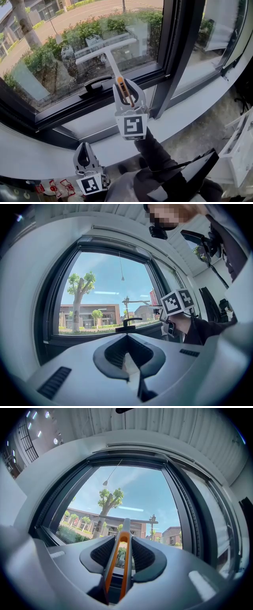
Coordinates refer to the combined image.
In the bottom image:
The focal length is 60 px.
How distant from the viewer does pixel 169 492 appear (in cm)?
33.3

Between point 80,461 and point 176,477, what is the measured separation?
0.870m

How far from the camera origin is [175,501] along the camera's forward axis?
11.42 inches

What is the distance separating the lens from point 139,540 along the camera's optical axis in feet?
0.259

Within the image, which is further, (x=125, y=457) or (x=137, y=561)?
(x=125, y=457)

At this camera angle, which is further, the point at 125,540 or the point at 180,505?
the point at 180,505

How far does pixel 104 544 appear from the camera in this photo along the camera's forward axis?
69 mm

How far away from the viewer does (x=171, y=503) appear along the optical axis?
29.2cm

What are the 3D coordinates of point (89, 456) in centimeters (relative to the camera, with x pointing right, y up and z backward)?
(-42.1, 62.5, -53.3)

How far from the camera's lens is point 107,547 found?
0.250 feet

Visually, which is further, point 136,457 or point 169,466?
point 136,457

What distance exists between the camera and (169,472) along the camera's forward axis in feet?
1.170

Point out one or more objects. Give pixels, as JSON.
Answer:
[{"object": "orange handle", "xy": [118, 566]}, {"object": "blade", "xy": [138, 521]}]

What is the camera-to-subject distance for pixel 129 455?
0.445 metres

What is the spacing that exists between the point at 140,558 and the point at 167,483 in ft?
1.641

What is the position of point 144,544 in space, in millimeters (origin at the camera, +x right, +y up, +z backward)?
(26, -47, -67)

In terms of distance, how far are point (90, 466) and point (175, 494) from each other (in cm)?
83.1

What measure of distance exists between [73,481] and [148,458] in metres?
0.694
